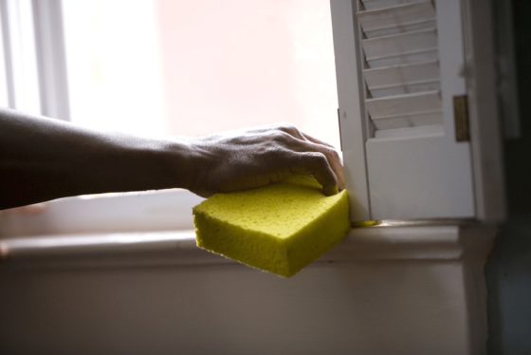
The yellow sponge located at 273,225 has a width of 10.2cm.
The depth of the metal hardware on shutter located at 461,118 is 59.3cm.
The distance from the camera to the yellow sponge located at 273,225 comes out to 58.4cm.
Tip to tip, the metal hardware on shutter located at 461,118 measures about 5.0cm.
